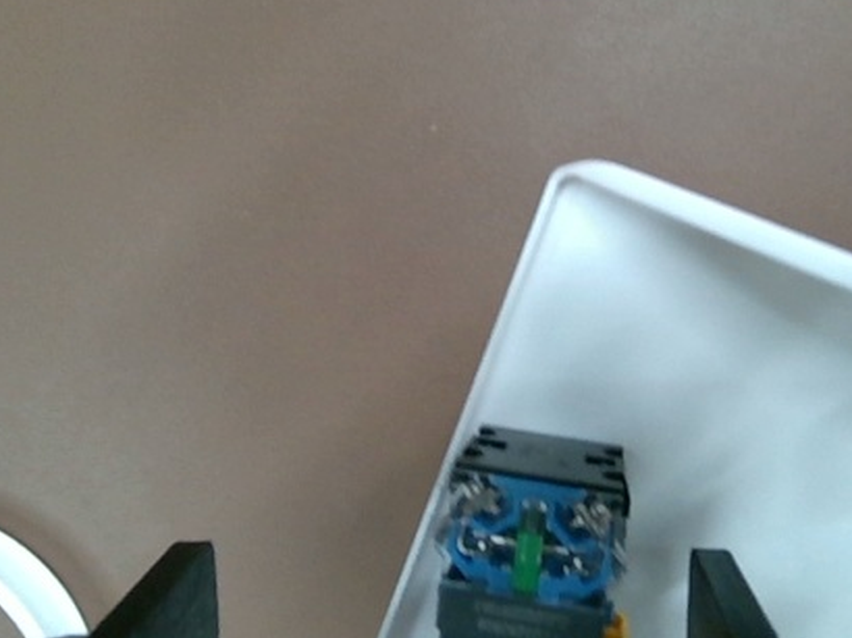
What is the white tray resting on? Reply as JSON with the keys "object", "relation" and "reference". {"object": "white tray", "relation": "on", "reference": "brown surface"}
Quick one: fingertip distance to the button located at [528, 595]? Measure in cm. 1.8 centimeters
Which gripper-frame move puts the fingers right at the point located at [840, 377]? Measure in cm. 8.1 centimeters right, 3.7 centimeters up, 1.0 centimeters forward
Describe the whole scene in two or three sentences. A white tray with raised edges sits on a plain brown surface, and a small black and blue electrical-looking part with metal screws and a green piece in the middle is in it. Part of a round white object shows at the lower left. Two dark gripper fingers reach in from the bottom of the view.
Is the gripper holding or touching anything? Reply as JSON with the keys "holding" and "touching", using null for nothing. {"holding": null, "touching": null}
